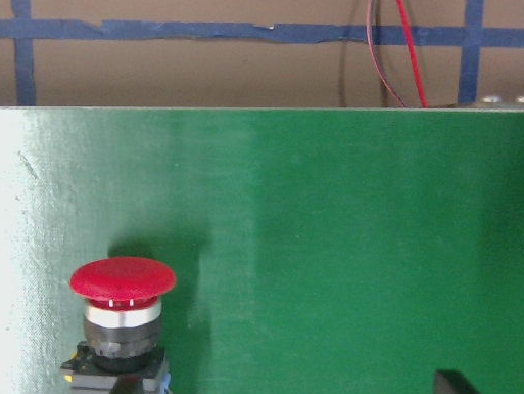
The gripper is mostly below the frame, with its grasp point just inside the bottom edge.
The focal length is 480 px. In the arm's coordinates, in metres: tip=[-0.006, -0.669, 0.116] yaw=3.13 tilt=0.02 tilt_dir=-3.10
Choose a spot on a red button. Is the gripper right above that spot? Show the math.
Red button: at (117, 282)
Going straight down, the gripper lands at: (276, 332)
Offset right in the picture ≈ -0.059 m
Offset up in the picture ≈ 0.031 m
Picture right, in the arm's axes = (cos(yaw), sin(yaw)) = (cos(3.13), sin(3.13)) = (-1.000, 0.012)
Picture up, in the arm's axes = (-sin(yaw), cos(yaw)) = (-0.012, -1.000)
Move = offset right × picture right + offset up × picture up = -0.059 × (-1.000, 0.012) + 0.031 × (-0.012, -1.000) = (0.059, -0.032) m
Goal = tip + move = (-0.006, -0.669) + (0.059, -0.032) = (0.053, -0.701) m
Length of the move = √(0.059² + (-0.032)²) = 0.067 m
Lined up (within 0.02 m)? 0.067 ≥ 0.02, so no
